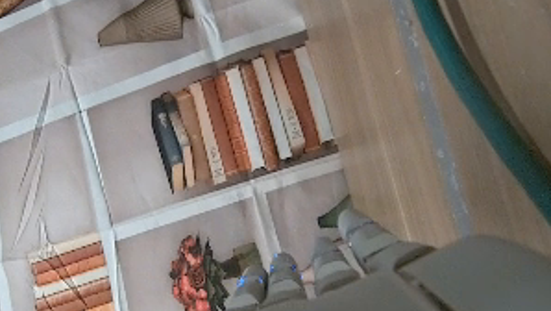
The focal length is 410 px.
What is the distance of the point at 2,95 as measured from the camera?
0.544m

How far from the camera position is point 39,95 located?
542 mm

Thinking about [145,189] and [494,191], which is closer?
[494,191]

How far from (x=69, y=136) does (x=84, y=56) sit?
0.105 meters

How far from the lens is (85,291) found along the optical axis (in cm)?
48.0

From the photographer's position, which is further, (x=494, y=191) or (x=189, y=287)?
(x=189, y=287)

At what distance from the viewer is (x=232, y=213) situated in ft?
1.649

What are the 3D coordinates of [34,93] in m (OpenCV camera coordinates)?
(-0.338, -0.080, 0.543)

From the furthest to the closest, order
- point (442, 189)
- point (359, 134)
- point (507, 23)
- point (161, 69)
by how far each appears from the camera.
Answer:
point (161, 69)
point (359, 134)
point (442, 189)
point (507, 23)

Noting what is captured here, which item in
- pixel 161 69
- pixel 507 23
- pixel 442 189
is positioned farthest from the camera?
pixel 161 69

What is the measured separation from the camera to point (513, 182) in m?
0.194

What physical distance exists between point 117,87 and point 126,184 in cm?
12.3

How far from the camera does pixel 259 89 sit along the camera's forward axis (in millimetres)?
538

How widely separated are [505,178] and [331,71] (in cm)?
29.1

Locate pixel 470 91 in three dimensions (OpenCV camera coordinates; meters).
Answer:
(0.079, -0.023, 0.189)

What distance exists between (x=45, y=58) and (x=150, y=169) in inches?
8.62

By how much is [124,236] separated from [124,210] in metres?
0.031

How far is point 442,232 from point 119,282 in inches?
14.92

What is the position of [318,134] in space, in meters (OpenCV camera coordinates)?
(0.050, -0.022, 0.529)

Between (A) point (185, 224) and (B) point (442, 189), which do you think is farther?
(A) point (185, 224)

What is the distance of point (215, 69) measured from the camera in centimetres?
54.4

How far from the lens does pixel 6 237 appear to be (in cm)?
49.7

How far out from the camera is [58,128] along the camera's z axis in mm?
531
